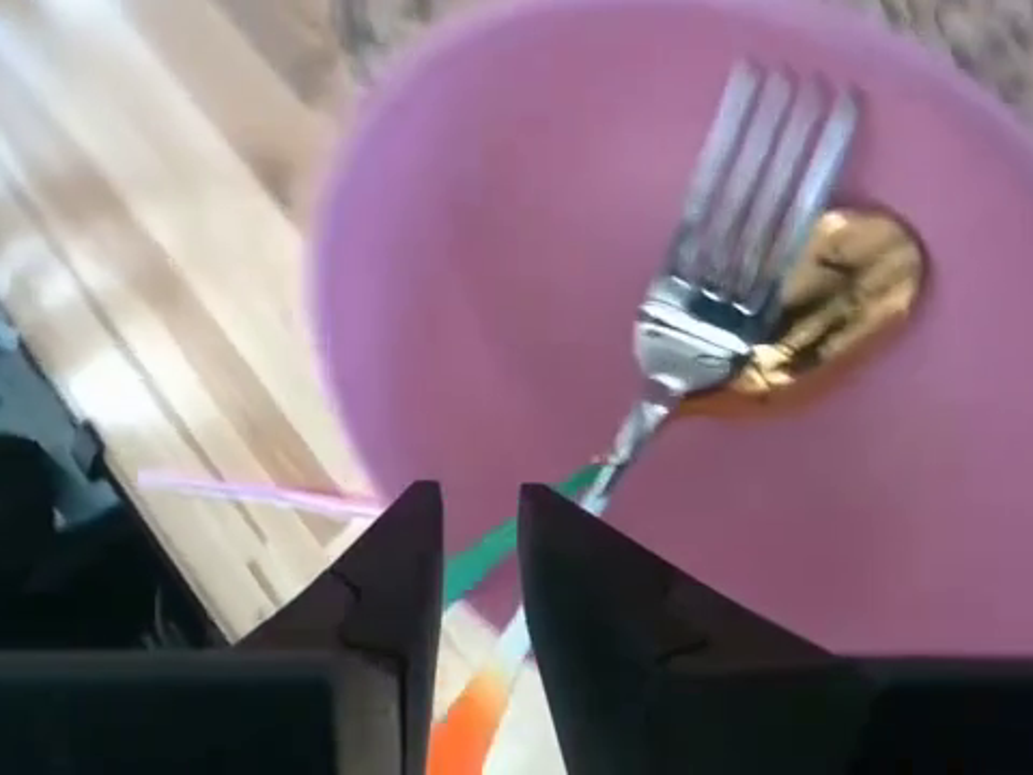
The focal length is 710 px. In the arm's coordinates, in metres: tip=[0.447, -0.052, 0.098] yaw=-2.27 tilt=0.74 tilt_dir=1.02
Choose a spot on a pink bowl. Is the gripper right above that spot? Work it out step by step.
Pink bowl: at (913, 550)
Spot straight below the gripper: (696, 354)
Error right in the image ≈ 0.053 m
Error up in the image ≈ -0.041 m
Image right, in the arm's axes = (cos(yaw), sin(yaw)) = (cos(-2.27), sin(-2.27)) = (-0.644, -0.765)
Image up, in the arm's axes = (-sin(yaw), cos(yaw)) = (0.765, -0.644)
Move = error right × image right + error up × image up = 0.053 × (-0.644, -0.765) + (-0.041) × (0.765, -0.644) = (-0.065, -0.014) m
Target = tip + move = (0.447, -0.052) + (-0.065, -0.014) = (0.382, -0.066) m
Length of the move = √((-0.065)² + (-0.014)²) = 0.066 m
Lined up (within 0.02 m)? 0.066 ≥ 0.02, so no
